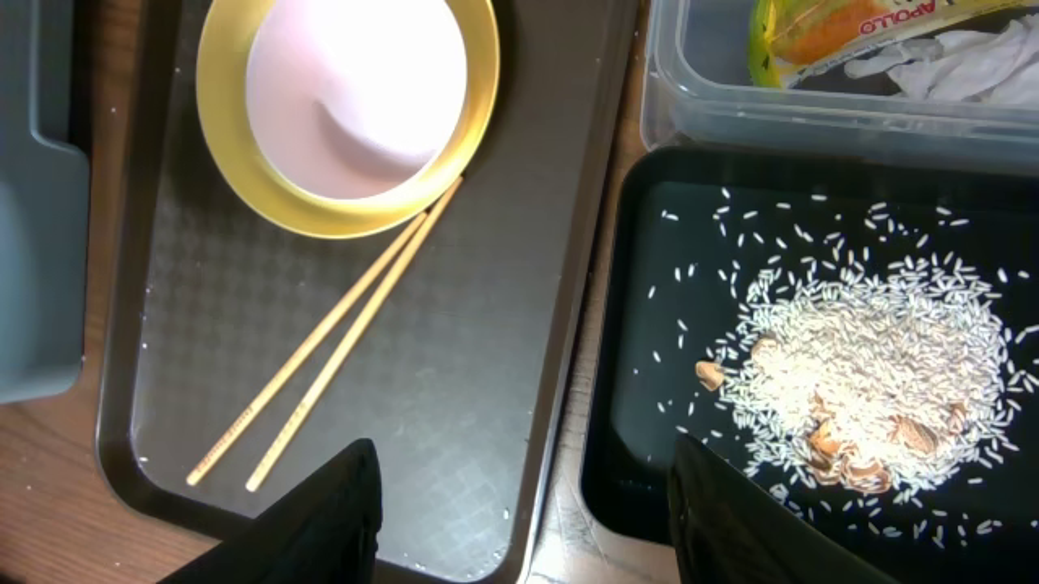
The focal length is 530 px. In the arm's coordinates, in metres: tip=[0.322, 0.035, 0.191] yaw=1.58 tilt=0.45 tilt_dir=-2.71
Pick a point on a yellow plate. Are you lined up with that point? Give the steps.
Yellow plate: pixel (312, 216)
Going straight down, the gripper lands at: (587, 347)
Error right in the image ≈ -0.158 m
Error up in the image ≈ 0.073 m
Image right, in the arm's axes = (cos(yaw), sin(yaw)) = (cos(1.58), sin(1.58)) = (-0.009, 1.000)
Image up, in the arm's axes = (-sin(yaw), cos(yaw)) = (-1.000, -0.009)
Move = error right × image right + error up × image up = -0.158 × (-0.009, 1.000) + 0.073 × (-1.000, -0.009) = (-0.072, -0.159) m
New position = tip + move = (0.322, 0.035) + (-0.072, -0.159) = (0.250, -0.124) m
Length of the move = √((-0.072)² + (-0.159)²) = 0.175 m
Lined up (within 0.02 m)? 0.175 ≥ 0.02, so no
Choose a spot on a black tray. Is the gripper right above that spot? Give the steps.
Black tray: pixel (445, 390)
Going straight down, the gripper lands at: (587, 347)
Error right in the image ≈ -0.082 m
Error up in the image ≈ -0.028 m
Image right, in the arm's axes = (cos(yaw), sin(yaw)) = (cos(1.58), sin(1.58)) = (-0.009, 1.000)
Image up, in the arm's axes = (-sin(yaw), cos(yaw)) = (-1.000, -0.009)
Move = error right × image right + error up × image up = -0.082 × (-0.009, 1.000) + (-0.028) × (-1.000, -0.009) = (0.029, -0.082) m
New position = tip + move = (0.322, 0.035) + (0.029, -0.082) = (0.351, -0.047) m
Length of the move = √(0.029² + (-0.082)²) = 0.087 m
Lined up (within 0.02 m)? 0.087 ≥ 0.02, so no
